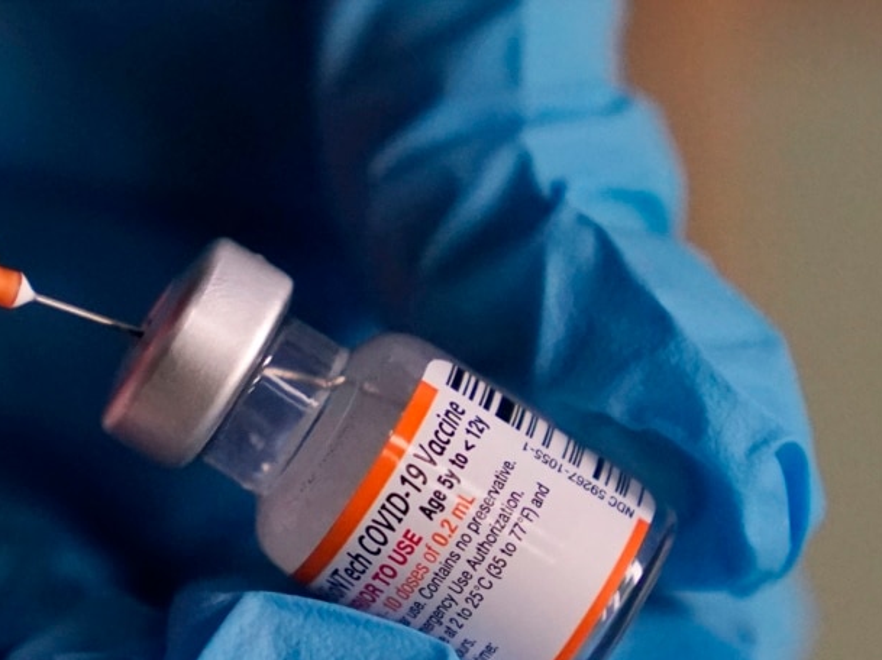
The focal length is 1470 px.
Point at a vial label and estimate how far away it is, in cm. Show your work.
Location: (487, 534)
Edges: (371, 469), (609, 602)
Apparent size = sqrt((609 - 371)**2 + (602 - 469)**2) = 273 px
True size ~ 1.6 cm
Depth = focal length * true size / apparent size = 1470 * 1.6 / 273 = 8.6 cm
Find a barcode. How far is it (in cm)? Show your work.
Location: (546, 434)
Edges: (449, 374), (646, 500)
Apparent size = sqrt((646 - 449)**2 + (500 - 374)**2) = 234 px
True size ~ 1.4 cm
Depth = focal length * true size / apparent size = 1470 * 1.4 / 234 = 8.8 cm
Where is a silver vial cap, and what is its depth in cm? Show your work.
Location: (197, 353)
Edges: (135, 447), (257, 255)
Apparent size = sqrt((257 - 135)**2 + (447 - 255)**2) = 227 px
True size ~ 1.4 cm
Depth = focal length * true size / apparent size = 1470 * 1.4 / 227 = 9.1 cm
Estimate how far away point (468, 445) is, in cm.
8.7
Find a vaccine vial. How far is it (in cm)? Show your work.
Location: (397, 481)
Edges: (144, 324), (629, 623)
Apparent size = sqrt((629 - 144)**2 + (623 - 324)**2) = 570 px
True size ~ 3.4 cm
Depth = focal length * true size / apparent size = 1470 * 3.4 / 570 = 8.8 cm
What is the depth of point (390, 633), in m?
0.089
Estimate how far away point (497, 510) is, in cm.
8.8
